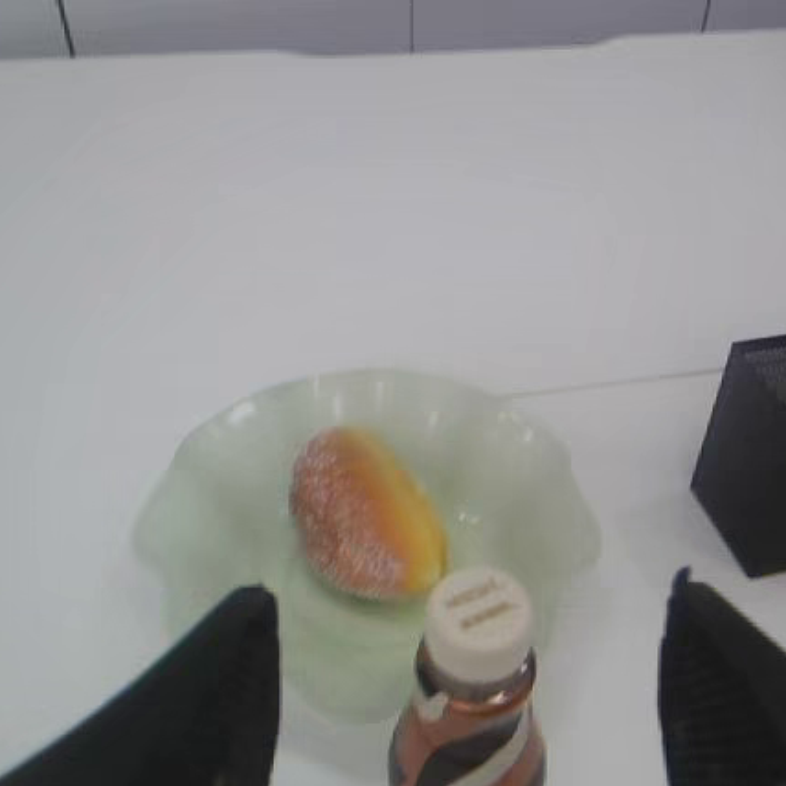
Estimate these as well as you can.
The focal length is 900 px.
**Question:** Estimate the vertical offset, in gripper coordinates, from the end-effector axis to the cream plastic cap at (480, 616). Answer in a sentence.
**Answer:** The up/down offset of the cream plastic cap at (480, 616) from the tool axis, in the gripper's own frame, is 75 mm down.

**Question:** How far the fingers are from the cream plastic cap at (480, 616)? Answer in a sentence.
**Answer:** The cream plastic cap at (480, 616) is 142 mm away.

